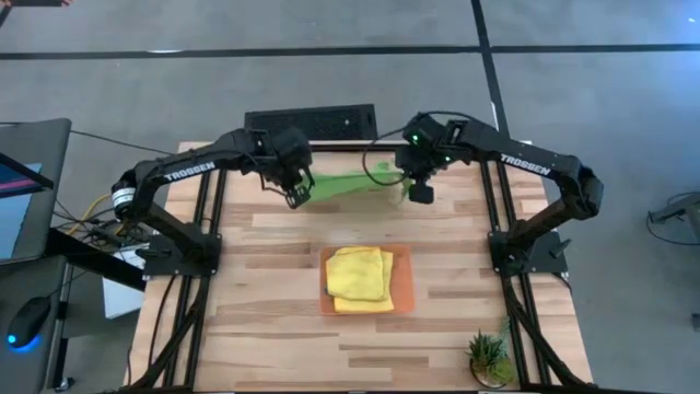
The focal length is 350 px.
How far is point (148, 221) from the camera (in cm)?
75.0
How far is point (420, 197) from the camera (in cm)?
81.1
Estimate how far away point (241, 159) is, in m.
0.674
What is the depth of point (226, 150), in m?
0.666
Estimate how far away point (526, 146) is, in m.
0.669
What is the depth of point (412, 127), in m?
0.728
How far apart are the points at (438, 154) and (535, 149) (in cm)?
18.7
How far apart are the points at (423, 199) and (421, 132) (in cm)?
17.1
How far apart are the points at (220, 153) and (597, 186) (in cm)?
73.2
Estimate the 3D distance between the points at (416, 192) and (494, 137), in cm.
21.2
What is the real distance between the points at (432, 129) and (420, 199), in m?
0.175
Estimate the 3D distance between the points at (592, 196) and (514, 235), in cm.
25.2
